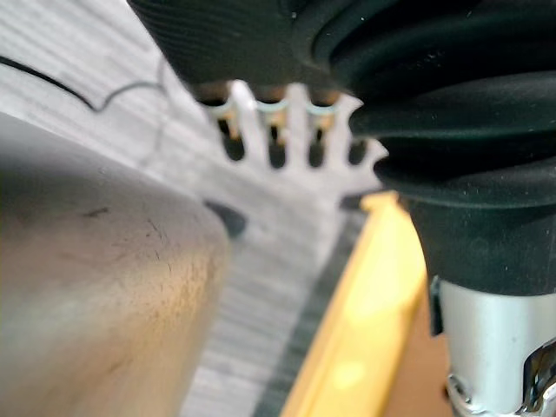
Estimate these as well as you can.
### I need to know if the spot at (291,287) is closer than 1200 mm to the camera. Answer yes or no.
yes

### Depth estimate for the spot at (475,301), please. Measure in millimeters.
Roughly 57 mm from the viewpoint.

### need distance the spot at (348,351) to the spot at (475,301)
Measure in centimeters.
Looks like 45.8 cm.

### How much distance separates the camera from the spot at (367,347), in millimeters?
The camera is 468 mm from the spot at (367,347).

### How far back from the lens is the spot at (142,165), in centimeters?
51.0 cm.

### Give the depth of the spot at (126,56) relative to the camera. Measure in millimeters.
It's 499 mm away.

